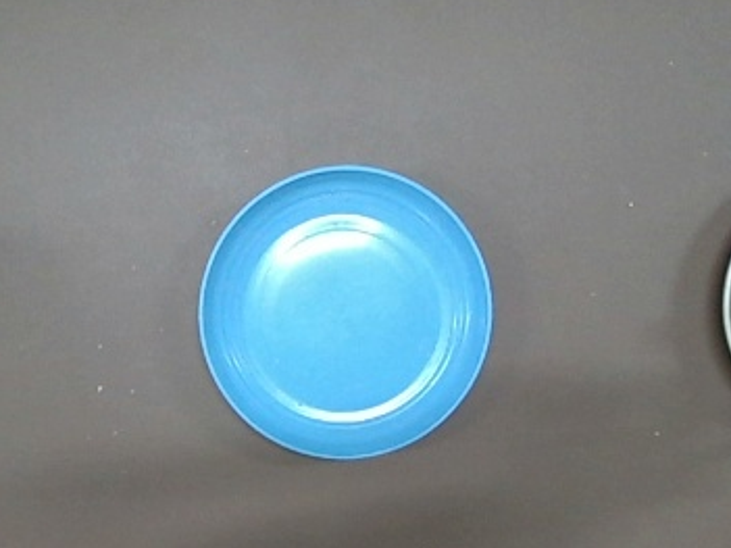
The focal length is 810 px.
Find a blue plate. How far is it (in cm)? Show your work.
Location: (344, 294)
Endpoints: (200, 312), (490, 312)
Size in pixels = 490 − 200 = 290 px
True size ≈ 19.7 cm
Depth = focal length × true size ÷ size in pixels = 810 × 19.7 ÷ 290 = 55.0 cm
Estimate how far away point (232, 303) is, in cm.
55.5
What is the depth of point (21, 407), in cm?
58.0
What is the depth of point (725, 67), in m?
0.550
